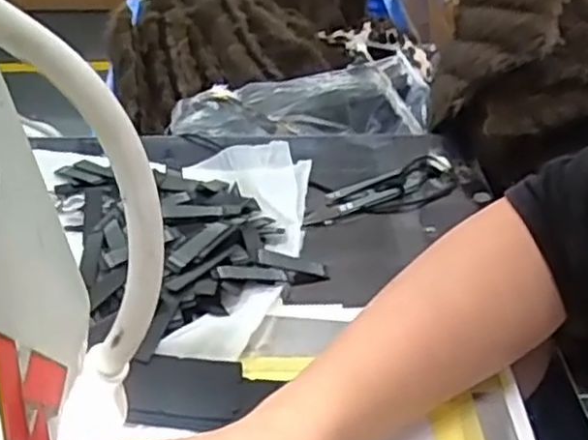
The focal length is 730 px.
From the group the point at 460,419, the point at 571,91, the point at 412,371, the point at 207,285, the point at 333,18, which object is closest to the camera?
the point at 412,371

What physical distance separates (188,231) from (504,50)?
10.99 inches

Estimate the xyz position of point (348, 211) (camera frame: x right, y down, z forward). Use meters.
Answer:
(0.037, -0.006, 0.500)

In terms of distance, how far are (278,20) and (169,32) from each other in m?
0.122

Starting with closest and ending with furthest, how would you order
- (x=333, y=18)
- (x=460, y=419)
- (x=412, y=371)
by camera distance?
(x=412, y=371) < (x=460, y=419) < (x=333, y=18)

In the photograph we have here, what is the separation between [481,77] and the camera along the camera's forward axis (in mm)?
563

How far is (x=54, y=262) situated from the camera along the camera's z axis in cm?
14.4

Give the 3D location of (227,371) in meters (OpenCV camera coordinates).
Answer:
(-0.035, 0.080, 0.379)

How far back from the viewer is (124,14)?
75.4cm

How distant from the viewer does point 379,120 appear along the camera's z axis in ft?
2.234

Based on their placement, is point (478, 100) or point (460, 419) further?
point (478, 100)

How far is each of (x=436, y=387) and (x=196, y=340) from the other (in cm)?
12.6

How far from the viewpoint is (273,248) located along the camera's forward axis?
1.517 feet

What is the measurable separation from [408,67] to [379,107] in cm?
4.4

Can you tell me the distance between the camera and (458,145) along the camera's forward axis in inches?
23.48

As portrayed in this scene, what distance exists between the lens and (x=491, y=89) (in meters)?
0.561

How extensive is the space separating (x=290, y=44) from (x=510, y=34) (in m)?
0.291

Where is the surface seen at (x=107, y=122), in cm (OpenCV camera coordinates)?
(-4.0, -2.1, 15.5)

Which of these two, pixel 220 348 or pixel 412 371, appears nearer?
pixel 412 371

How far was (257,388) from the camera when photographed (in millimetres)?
373

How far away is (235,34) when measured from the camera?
77.2 cm

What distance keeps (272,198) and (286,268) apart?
0.208 ft

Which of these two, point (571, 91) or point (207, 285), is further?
point (571, 91)
